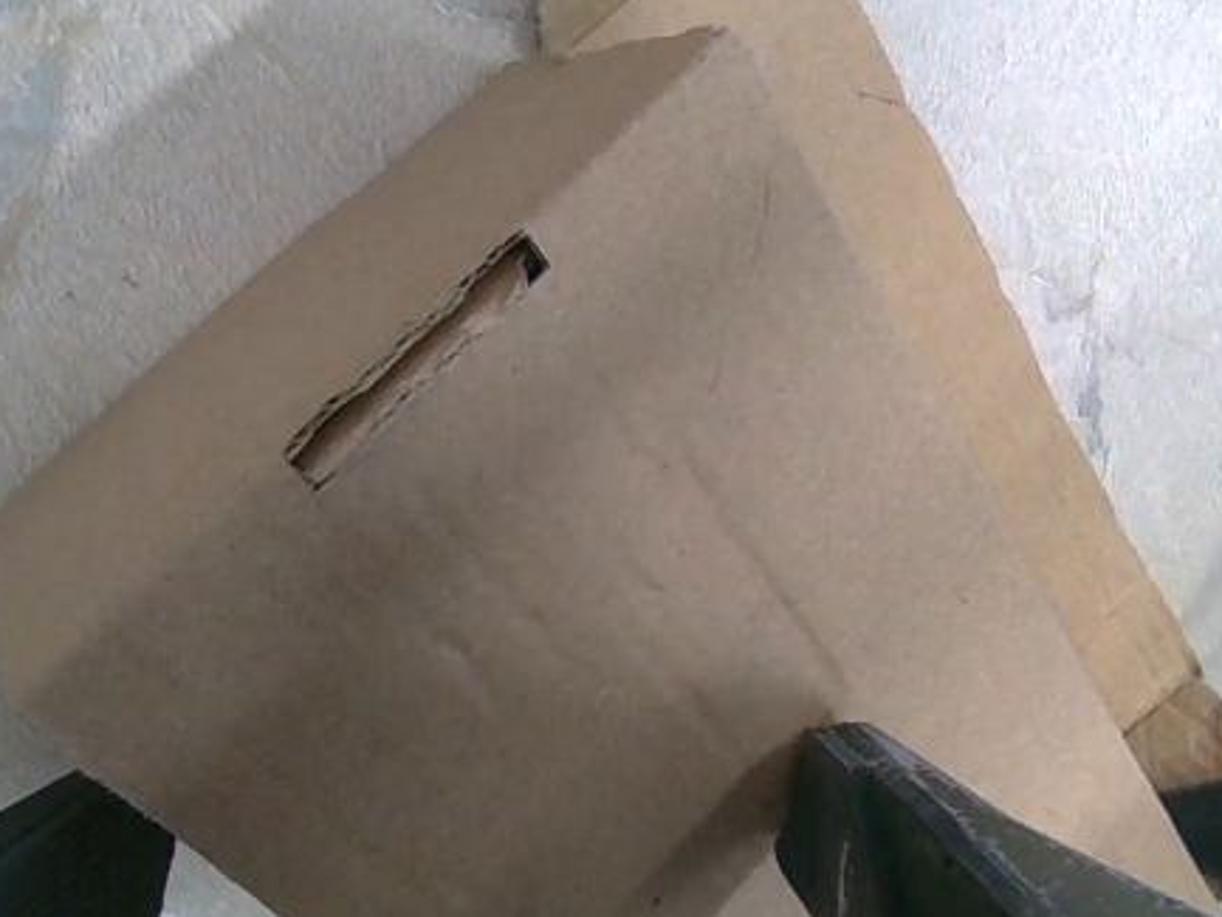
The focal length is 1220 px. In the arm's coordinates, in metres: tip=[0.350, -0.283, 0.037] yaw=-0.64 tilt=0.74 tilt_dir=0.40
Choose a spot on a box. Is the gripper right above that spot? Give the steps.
Box: at (520, 523)
Where the gripper would land: (504, 745)
Gap right in the picture: about -0.008 m
Gap up in the picture: about 0.033 m
Picture right, in the arm's axes = (cos(yaw), sin(yaw)) = (cos(-0.64), sin(-0.64)) = (0.802, -0.597)
Picture up, in the arm's axes = (-sin(yaw), cos(yaw)) = (0.597, 0.802)
Move = gap right * picture right + gap up * picture up = -0.008 * (0.802, -0.597) + 0.033 * (0.597, 0.802) = (0.013, 0.031) m
Goal = tip + move = (0.350, -0.283) + (0.013, 0.031) = (0.363, -0.252) m
Distance to move = sqrt(0.013^2 + 0.031^2) = 0.034 m
Lined up (within 0.02 m)? 0.034 >= 0.02, so no
